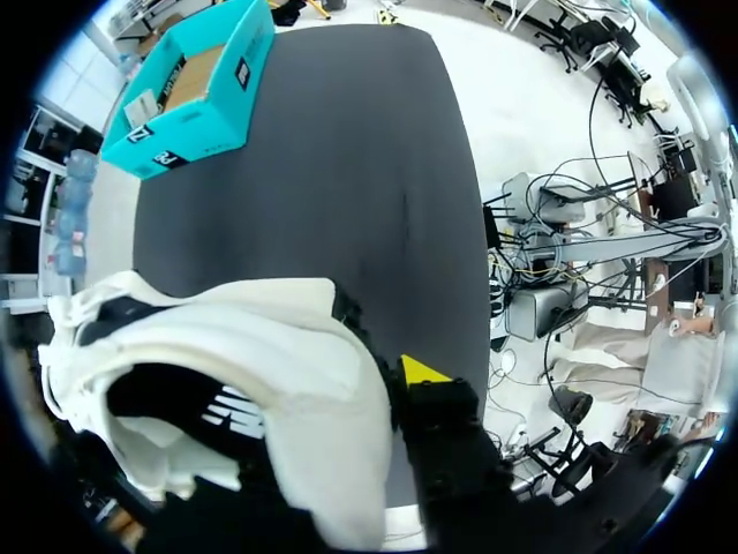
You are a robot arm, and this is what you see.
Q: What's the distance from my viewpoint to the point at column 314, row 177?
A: Its depth is about 36.1 cm.
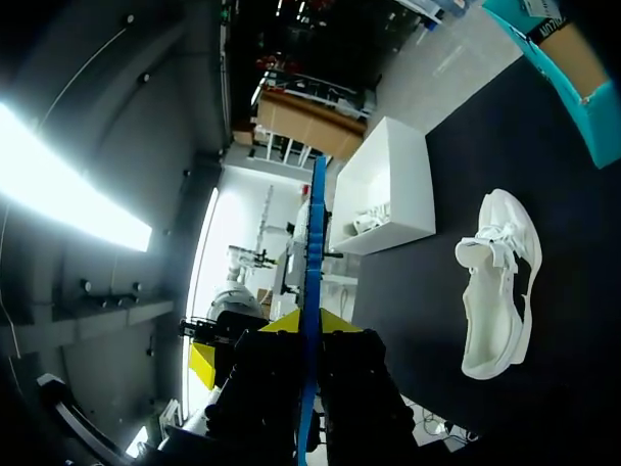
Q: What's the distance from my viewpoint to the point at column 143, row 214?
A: Its depth is about 297.6 cm.
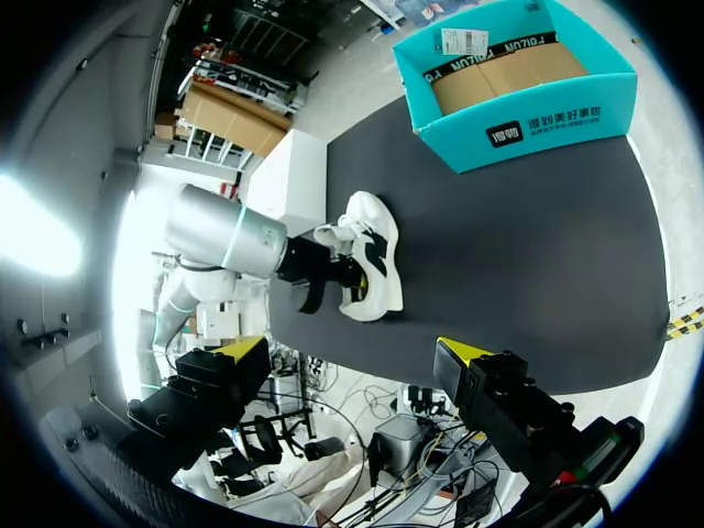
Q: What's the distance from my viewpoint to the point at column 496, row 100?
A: Its depth is about 20.0 cm.
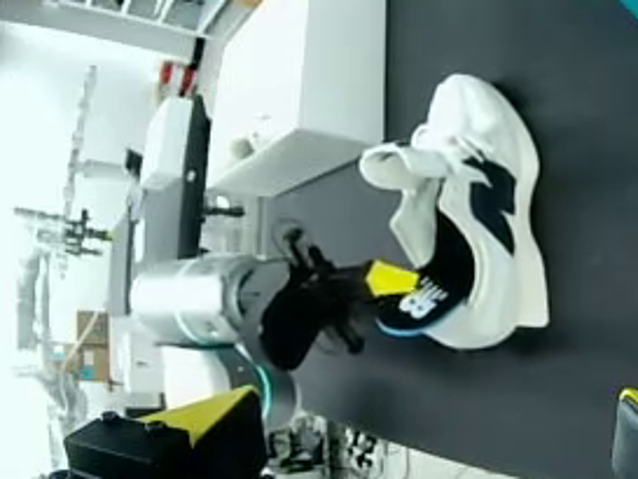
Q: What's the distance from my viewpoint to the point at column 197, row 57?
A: Its depth is about 528.3 cm.
